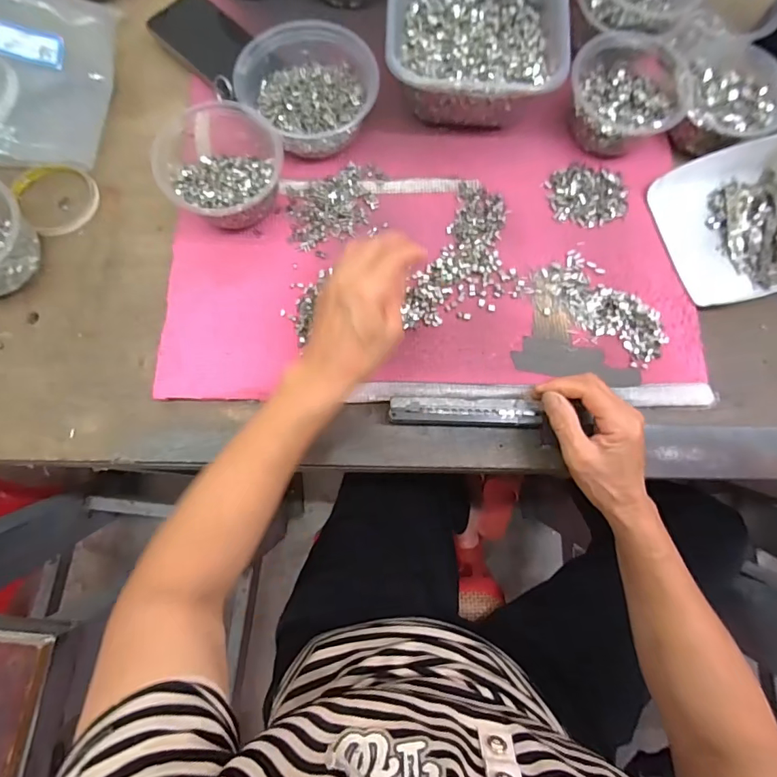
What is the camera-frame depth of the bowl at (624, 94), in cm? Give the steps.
Edge pixels: (619, 31), (619, 157)
Real size parallel to the image plane ≈ 13.0 cm
Apparent size = 157 − 31 = 126 px
Focal length ≈ 450 px
Distance = focal length × real size ÷ apparent size = 450 × 13.0 ÷ 126 = 46.4 cm
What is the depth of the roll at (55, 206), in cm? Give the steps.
Edge pixels: (12, 193), (99, 193)
Real size parallel to the image plane ≈ 9.1 cm
Apparent size = 99 − 12 = 87 px
Distance = focal length × real size ÷ apparent size = 450 × 9.1 ÷ 87 = 47.1 cm
